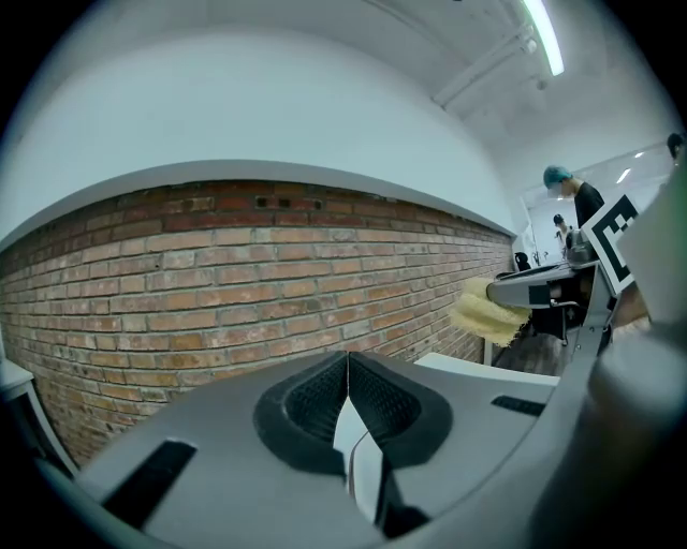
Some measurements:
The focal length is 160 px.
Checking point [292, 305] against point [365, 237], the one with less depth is point [292, 305].
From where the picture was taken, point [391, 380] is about 7.1 centimetres away.
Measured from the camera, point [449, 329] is 81.4 centimetres away.
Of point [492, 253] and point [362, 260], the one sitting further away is point [492, 253].
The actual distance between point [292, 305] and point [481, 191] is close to 168.0 centimetres.
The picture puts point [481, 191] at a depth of 107.8 centimetres.
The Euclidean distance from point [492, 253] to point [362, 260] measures 161.0 centimetres.
